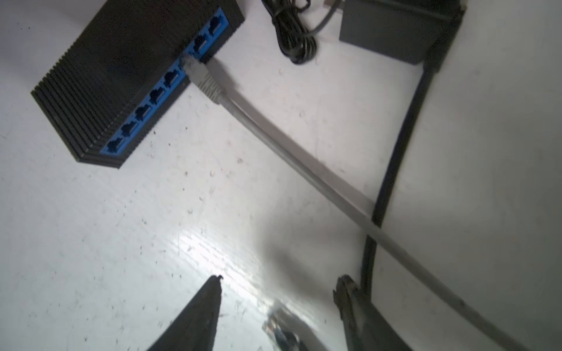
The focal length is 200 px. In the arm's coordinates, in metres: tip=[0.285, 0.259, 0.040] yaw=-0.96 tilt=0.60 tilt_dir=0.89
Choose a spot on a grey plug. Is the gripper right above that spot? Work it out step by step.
Grey plug: pixel (199, 71)
Spot straight below the gripper: (286, 263)
Offset right in the image: about -0.052 m
Offset up in the image: about 0.113 m
Image right, in the arm's axes = (cos(yaw), sin(yaw)) = (cos(-0.96), sin(-0.96)) = (0.574, -0.819)
Image up, in the arm's axes = (-sin(yaw), cos(yaw)) = (0.819, 0.574)
Move = offset right * image right + offset up * image up = -0.052 * (0.574, -0.819) + 0.113 * (0.819, 0.574) = (0.063, 0.107) m
Target = tip + move = (0.285, 0.259) + (0.063, 0.107) = (0.348, 0.366) m
Length of the move = sqrt(0.063^2 + 0.107^2) = 0.124 m
Lined up (within 0.02 m)? 0.124 >= 0.02, so no
